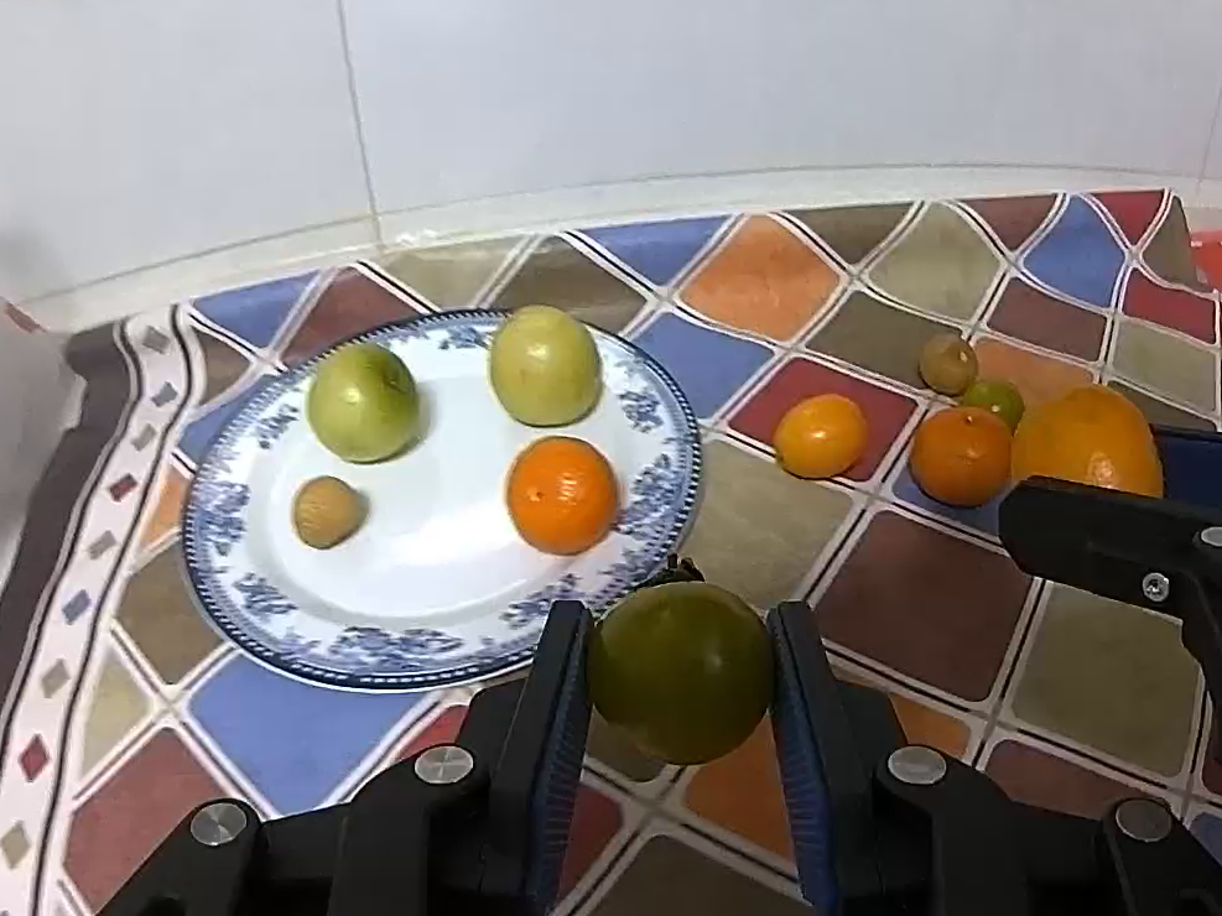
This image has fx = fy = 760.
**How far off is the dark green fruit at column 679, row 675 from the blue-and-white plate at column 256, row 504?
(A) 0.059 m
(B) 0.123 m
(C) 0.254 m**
C

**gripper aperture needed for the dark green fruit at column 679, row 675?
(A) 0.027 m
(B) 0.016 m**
A

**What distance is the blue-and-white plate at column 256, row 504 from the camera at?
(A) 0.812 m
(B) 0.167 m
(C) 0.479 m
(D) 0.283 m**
D

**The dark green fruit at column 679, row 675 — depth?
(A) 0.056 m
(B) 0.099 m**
B

